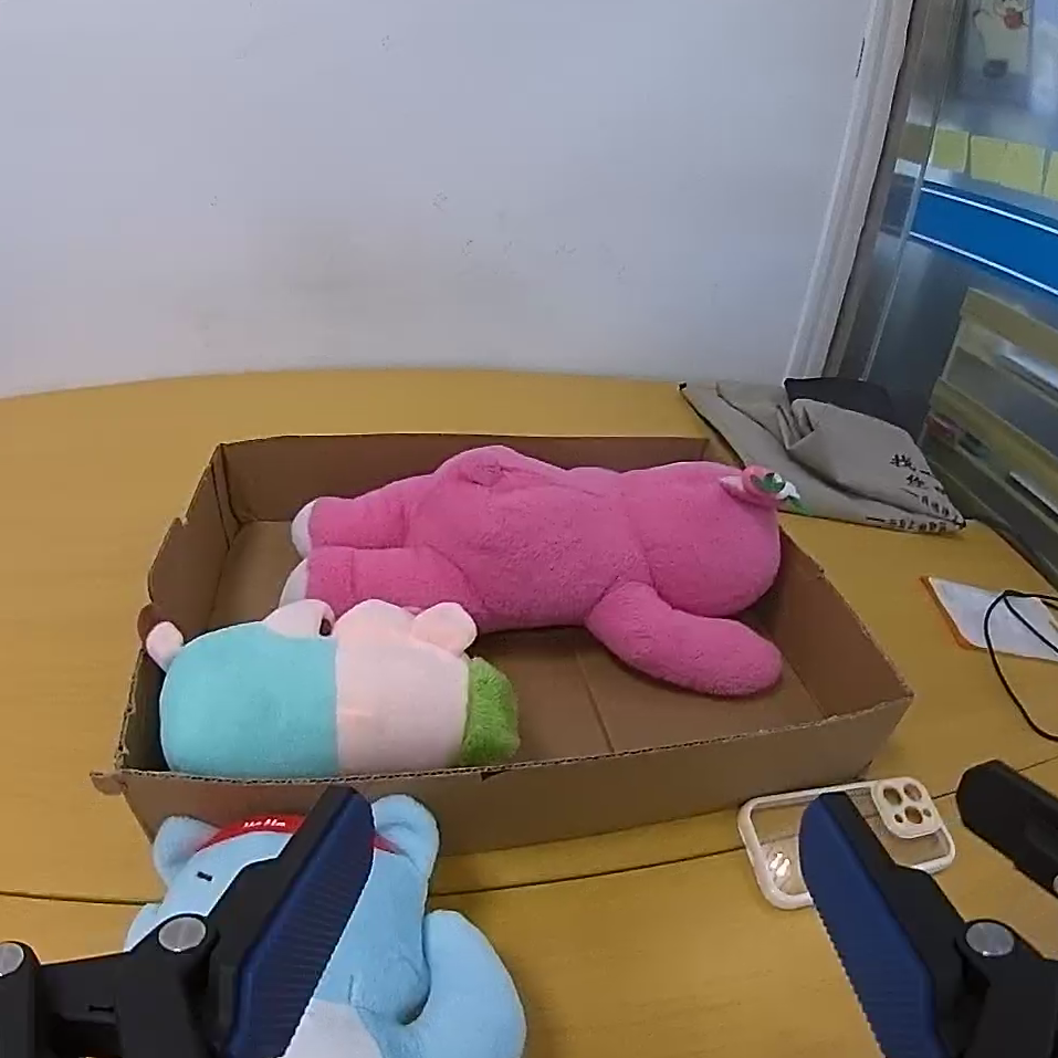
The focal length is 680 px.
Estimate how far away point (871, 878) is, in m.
0.089
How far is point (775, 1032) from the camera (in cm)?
27.2
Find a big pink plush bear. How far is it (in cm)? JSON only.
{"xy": [568, 552], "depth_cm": 42.2}
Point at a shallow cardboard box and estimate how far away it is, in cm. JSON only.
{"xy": [638, 784], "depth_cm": 32.5}
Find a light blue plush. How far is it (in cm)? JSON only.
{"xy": [381, 1015], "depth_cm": 20.1}
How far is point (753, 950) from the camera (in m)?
0.308
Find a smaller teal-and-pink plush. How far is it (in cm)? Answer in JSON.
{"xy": [324, 690], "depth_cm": 27.5}
